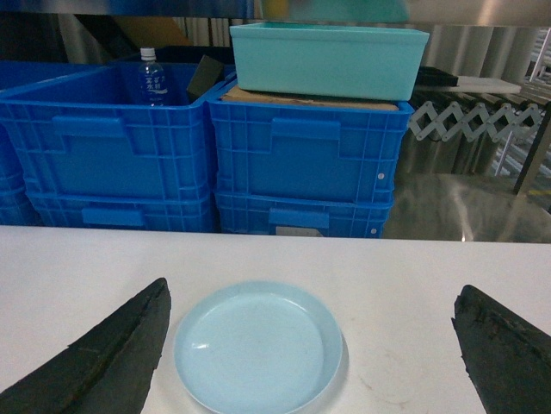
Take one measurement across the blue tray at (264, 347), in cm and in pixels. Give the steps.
Actual span ≈ 18.7 cm
Endpoints: (174, 347), (345, 347)
Span in the image = 345 − 174 = 171 px
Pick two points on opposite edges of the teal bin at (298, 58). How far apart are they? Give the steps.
Actual span ≈ 29.6 cm
Endpoints: (234, 55), (418, 66)
Span in the image = √((418 − 234)² + (66 − 55)²) = 184 px
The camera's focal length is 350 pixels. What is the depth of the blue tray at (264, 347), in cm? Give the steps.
Depth = focal length × actual span / span in the image = 350 × 18.7 / 171 = 38.3 cm
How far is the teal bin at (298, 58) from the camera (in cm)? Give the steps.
Depth = focal length × actual span / span in the image = 350 × 29.6 / 184 = 56.3 cm
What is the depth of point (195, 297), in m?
0.454
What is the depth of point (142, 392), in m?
0.086
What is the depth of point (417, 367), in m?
0.373
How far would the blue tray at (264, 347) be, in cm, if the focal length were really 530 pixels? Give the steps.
Depth = focal length × actual span / span in the image = 530 × 18.7 / 171 = 58.0 cm
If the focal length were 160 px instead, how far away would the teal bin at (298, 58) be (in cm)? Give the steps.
Depth = focal length × actual span / span in the image = 160 × 29.6 / 184 = 25.7 cm
